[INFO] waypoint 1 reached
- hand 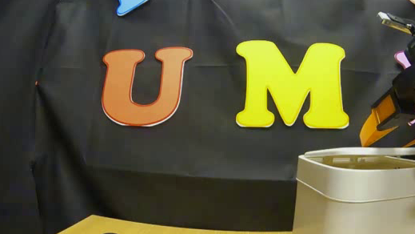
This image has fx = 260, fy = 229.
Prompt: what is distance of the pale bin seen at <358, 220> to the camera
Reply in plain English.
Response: Roughly 256 millimetres.

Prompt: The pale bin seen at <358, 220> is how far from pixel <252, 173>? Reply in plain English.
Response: That's roughly 490 millimetres.

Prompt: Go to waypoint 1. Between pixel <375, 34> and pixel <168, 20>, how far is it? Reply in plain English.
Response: About 767 millimetres.

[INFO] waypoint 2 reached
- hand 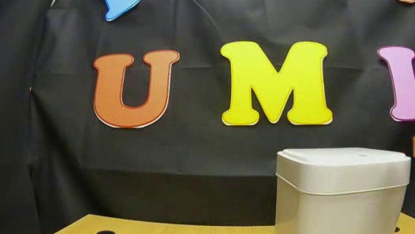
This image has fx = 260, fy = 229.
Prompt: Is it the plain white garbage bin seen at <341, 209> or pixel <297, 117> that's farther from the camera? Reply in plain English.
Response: That would be pixel <297, 117>.

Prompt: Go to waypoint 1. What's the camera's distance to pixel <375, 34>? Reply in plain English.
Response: Roughly 738 millimetres from the viewpoint.

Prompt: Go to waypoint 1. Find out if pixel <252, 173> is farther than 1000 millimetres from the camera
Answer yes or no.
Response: no

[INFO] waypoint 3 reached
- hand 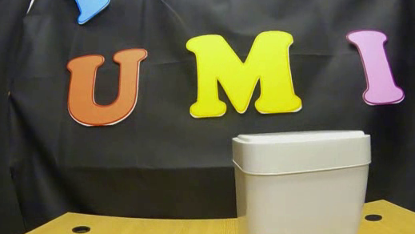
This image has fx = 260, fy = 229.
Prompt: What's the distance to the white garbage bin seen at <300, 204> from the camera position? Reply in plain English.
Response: Looks like 293 millimetres.

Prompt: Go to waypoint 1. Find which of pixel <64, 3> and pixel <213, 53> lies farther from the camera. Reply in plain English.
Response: Pixel <64, 3> is further away.

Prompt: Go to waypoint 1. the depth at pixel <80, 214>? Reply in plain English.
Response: I'd say 813 millimetres.

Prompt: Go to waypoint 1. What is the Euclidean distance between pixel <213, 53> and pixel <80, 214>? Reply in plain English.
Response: Roughly 822 millimetres in a straight line.

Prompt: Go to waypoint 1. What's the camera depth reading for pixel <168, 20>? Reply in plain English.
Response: 894 millimetres or so.

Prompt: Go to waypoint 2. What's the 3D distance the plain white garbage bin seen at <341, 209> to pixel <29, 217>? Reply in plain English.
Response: My estimate is 1092 millimetres.

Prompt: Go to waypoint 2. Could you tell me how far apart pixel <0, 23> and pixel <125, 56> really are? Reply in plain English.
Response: About 601 millimetres, straight-line.

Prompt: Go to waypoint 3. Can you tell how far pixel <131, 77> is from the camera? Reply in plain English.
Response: The depth is 877 millimetres.

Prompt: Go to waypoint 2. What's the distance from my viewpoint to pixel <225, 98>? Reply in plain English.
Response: Maybe 834 millimetres.

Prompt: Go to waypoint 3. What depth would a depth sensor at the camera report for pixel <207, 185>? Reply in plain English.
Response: Its depth is about 774 millimetres.

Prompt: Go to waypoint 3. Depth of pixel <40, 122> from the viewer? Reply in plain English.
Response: It's roughly 870 millimetres from the lens.

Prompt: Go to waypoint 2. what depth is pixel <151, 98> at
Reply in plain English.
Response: It's about 869 millimetres away.

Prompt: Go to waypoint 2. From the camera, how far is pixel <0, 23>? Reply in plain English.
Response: Its depth is about 733 millimetres.

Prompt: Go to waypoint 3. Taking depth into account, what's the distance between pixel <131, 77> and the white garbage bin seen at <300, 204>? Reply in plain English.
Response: Approximately 760 millimetres.

